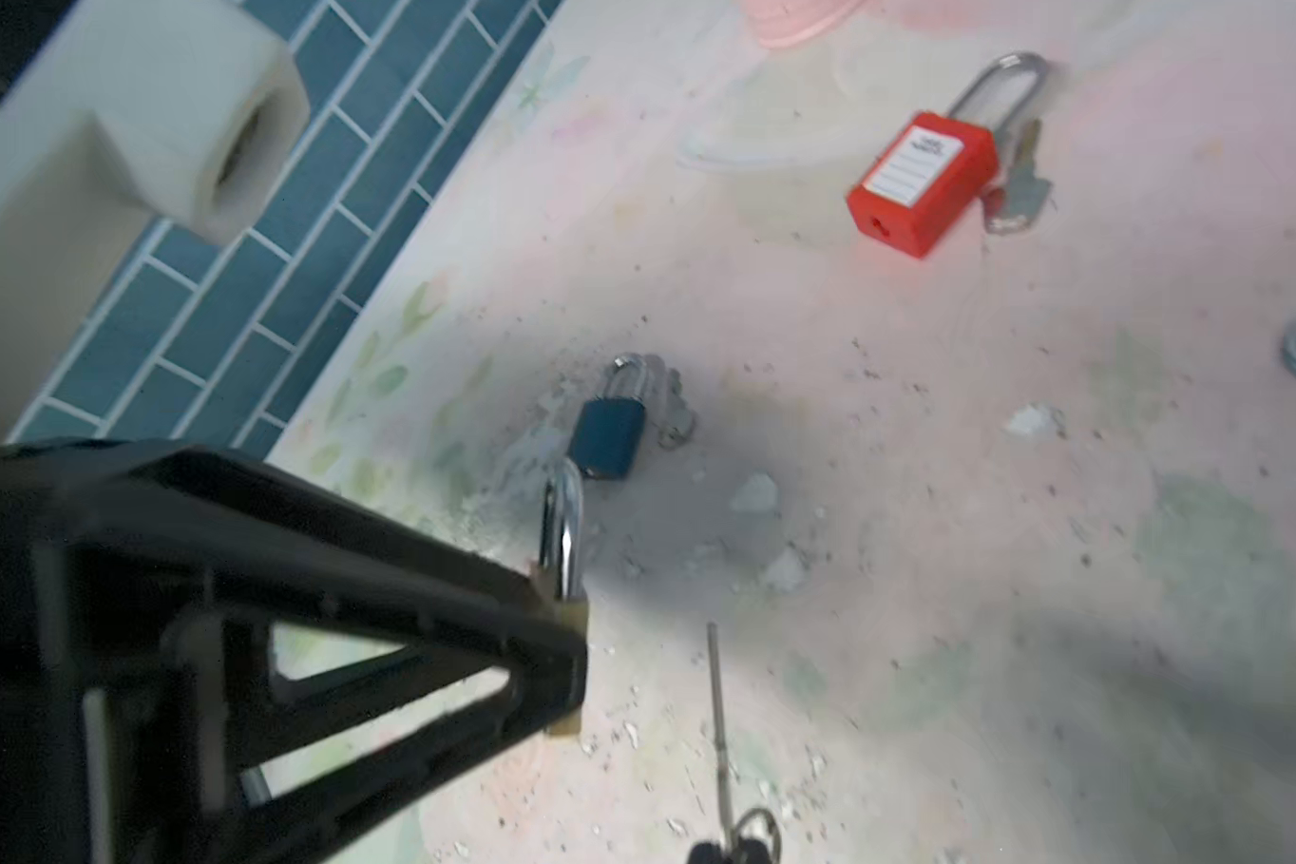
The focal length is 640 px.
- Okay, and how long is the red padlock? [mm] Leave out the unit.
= 99
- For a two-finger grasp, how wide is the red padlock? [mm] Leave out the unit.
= 41
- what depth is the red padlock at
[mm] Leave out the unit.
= 248
